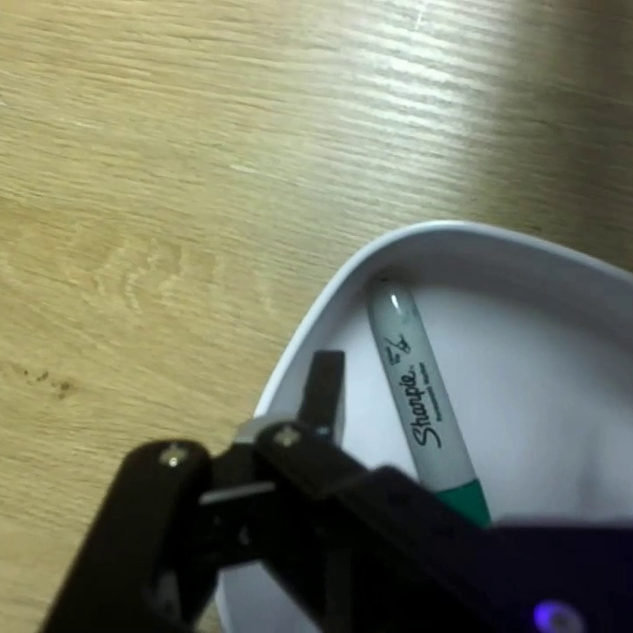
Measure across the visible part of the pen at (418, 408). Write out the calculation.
Actual size ≈ 2.1 cm
Edges: (399, 416), (448, 398)
Size in the image = sqrt((448 - 399)^2 + (416 - 398)^2) = 52 px
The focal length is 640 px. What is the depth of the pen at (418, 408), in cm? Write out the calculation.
Distance from the camera = focal length * actual size / size in the image = 640 * 2.1 / 52 = 25.8 cm
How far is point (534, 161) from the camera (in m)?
0.283
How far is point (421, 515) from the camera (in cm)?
8.8
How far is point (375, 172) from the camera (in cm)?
28.0
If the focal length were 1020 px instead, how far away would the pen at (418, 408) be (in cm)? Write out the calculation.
Distance from the camera = focal length * actual size / size in the image = 1020 * 2.1 / 52 = 41.2 cm
